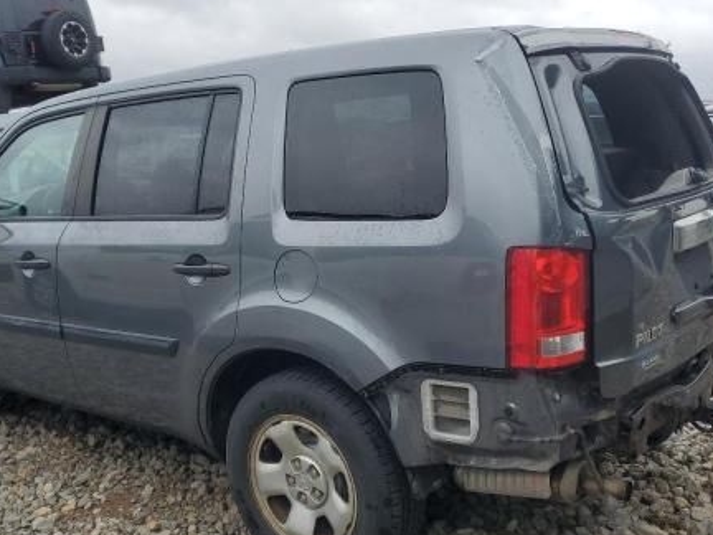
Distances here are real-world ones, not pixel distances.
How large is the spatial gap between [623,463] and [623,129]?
163 cm

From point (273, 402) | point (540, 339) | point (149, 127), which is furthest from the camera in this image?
point (149, 127)

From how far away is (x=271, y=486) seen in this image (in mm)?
2956

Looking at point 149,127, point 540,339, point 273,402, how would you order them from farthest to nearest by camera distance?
point 149,127
point 273,402
point 540,339

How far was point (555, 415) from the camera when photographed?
244cm

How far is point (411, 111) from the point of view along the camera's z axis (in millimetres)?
2633

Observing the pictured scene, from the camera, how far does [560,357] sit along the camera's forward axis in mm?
2408

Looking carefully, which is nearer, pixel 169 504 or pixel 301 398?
pixel 301 398

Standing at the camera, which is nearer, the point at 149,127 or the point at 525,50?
the point at 525,50

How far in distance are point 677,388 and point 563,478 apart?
58cm

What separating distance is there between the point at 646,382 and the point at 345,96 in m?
1.31

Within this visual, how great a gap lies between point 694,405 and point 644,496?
0.72m

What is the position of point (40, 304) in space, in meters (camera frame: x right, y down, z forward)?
(-1.39, 0.16, 3.67)

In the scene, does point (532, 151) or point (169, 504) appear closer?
point (532, 151)

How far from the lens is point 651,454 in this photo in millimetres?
3885

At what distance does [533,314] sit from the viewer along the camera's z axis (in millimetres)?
2362

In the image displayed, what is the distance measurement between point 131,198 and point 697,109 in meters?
2.25

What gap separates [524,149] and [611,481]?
1.05 metres

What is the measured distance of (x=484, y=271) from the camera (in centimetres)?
240

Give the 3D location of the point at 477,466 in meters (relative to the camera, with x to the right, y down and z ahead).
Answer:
(0.36, 0.59, 2.55)

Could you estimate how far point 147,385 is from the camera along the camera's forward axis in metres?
3.34

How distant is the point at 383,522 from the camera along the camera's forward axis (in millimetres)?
2682

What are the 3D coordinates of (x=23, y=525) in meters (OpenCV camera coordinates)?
(-1.38, 1.07, 3.45)
